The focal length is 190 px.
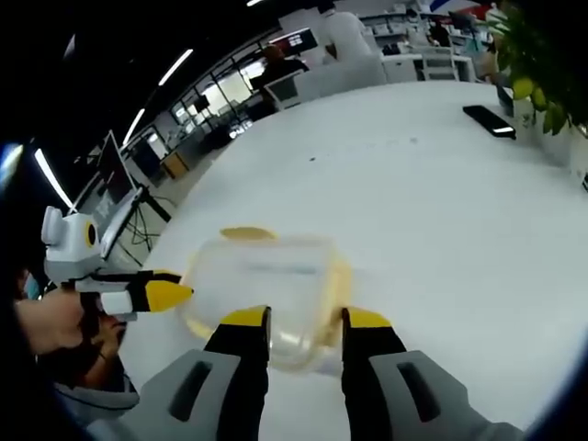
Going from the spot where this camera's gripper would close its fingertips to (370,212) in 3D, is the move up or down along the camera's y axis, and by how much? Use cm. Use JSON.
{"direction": "up", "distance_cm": 6.9}

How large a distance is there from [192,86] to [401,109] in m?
6.020

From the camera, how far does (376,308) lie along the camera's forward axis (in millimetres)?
163

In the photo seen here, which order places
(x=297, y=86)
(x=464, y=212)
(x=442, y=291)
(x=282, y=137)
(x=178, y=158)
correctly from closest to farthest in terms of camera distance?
1. (x=442, y=291)
2. (x=464, y=212)
3. (x=282, y=137)
4. (x=297, y=86)
5. (x=178, y=158)

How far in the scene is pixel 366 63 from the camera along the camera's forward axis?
2.089 ft

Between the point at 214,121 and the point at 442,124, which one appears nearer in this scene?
the point at 442,124

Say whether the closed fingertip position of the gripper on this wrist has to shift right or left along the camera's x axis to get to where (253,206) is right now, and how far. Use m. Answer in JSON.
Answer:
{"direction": "left", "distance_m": 0.105}

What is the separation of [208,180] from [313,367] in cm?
64.0

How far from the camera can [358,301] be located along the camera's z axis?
0.573ft

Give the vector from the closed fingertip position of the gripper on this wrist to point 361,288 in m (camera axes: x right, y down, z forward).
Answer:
(0.049, 0.011, 0.055)

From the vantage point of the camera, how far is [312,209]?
28.8 cm

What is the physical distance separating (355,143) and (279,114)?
64.2 centimetres

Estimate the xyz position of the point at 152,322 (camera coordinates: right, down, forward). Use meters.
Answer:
(-0.305, 0.201, 0.270)

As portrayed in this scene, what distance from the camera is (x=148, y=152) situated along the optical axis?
157.83 inches

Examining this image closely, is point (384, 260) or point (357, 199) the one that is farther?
point (357, 199)

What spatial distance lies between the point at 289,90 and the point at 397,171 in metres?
2.016

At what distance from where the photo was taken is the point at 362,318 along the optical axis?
0.091 metres

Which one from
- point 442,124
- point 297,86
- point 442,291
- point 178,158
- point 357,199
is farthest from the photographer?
point 178,158

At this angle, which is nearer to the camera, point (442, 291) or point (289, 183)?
point (442, 291)

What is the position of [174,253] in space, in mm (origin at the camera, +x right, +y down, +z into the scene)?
(-308, 71, 393)

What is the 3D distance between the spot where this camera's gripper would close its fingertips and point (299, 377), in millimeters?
94

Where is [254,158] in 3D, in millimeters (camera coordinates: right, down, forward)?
(-138, -191, 539)

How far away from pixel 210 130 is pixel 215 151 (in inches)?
26.33

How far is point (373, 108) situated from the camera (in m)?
0.471

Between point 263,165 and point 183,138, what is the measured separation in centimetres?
526.9

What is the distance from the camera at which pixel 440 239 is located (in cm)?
17.5

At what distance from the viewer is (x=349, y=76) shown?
2.307 ft
